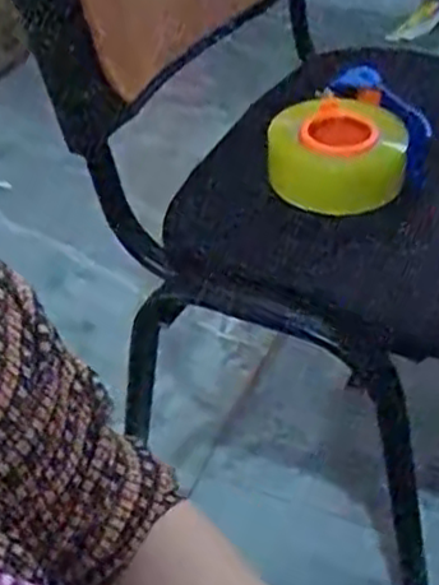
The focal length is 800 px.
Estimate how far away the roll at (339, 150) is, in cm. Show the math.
Opposite edges: (267, 141), (430, 141)
Actual size ≈ 16.3 cm
Size in pixels = 430 - 267 = 163 px
Distance = focal length * actual size / size in pixels = 800 * 16.3 / 163 = 80.0 cm
